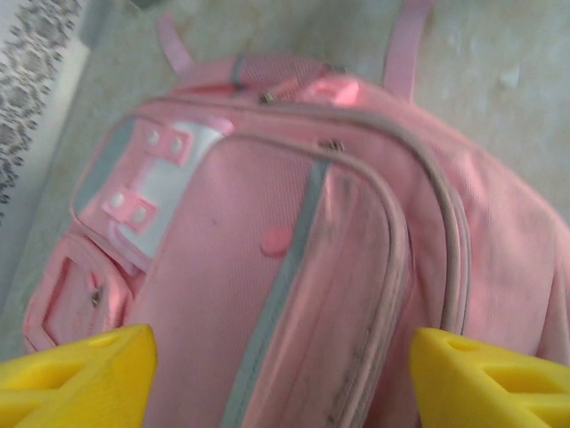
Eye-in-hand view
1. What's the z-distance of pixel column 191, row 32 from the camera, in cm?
Maybe 45.5 cm.
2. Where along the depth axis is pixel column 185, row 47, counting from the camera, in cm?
It's about 45.2 cm away.
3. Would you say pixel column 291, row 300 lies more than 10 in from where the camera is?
No.
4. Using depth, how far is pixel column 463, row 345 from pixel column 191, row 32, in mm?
Looks like 489 mm.
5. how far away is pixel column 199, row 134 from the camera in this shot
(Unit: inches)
Estimated at 10.0 in.
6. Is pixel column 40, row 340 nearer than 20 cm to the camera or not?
No.
